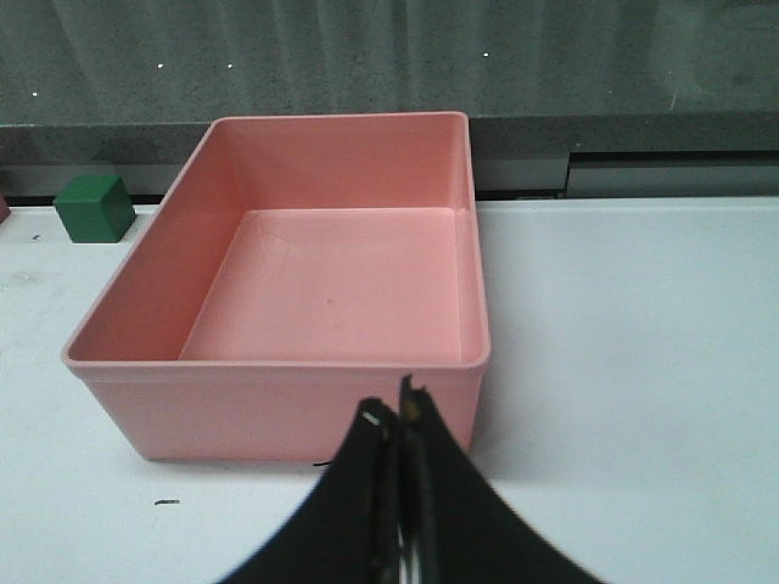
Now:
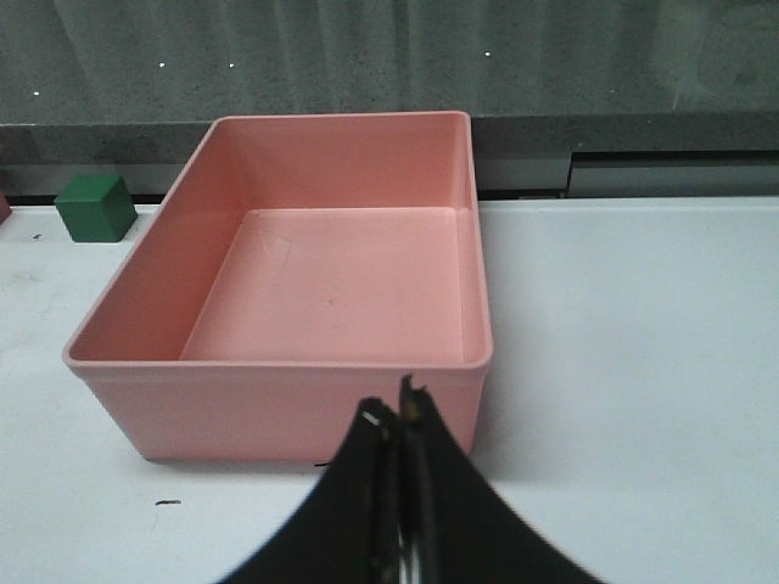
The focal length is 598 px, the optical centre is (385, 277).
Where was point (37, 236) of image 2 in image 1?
[36, 237]
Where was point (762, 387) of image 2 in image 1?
[759, 386]
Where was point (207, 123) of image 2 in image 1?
[206, 124]
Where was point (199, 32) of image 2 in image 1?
[197, 33]
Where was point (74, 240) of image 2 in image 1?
[73, 240]
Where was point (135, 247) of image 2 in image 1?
[134, 248]
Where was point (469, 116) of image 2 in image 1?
[467, 116]
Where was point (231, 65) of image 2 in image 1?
[230, 65]
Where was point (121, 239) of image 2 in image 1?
[119, 239]
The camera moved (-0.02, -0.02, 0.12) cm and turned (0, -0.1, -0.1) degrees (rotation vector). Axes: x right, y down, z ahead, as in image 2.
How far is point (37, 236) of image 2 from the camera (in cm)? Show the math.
Match in image 1: (36, 237)
Lens distortion: small
Corrected for the turn = (36, 237) rotated by (0, 0.1, 0.1) degrees = (37, 236)
Parallax in x = 37 − 37 = 0 px, too small to triangulate
Estimated depth ≈ 61.8 cm
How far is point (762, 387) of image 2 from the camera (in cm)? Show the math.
Match in image 1: (759, 386)
Lens distortion: small
Corrected for the turn = (759, 386) rotated by (0, 0.1, 0.1) degrees = (760, 387)
Parallax in x = 760 − 762 = -2 px, too small to triangulate
Estimated depth ≈ 42.1 cm
